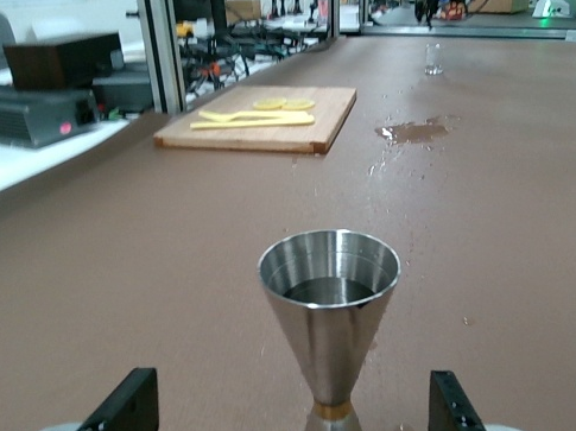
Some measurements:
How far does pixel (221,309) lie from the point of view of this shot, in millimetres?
The camera is 319 millimetres from pixel (221,309).

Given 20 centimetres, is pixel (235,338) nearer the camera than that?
nope

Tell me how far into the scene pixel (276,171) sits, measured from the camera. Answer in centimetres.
About 54.0 centimetres.

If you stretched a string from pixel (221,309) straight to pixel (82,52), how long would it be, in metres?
0.646 metres or so.

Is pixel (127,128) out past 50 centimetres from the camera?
yep

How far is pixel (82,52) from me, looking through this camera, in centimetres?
The depth is 78.6 centimetres.

